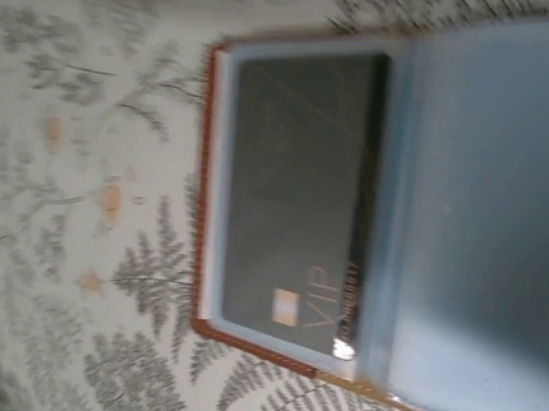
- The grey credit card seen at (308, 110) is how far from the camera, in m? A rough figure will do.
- 0.14 meters.
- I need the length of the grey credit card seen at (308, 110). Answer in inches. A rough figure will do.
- 3 inches.
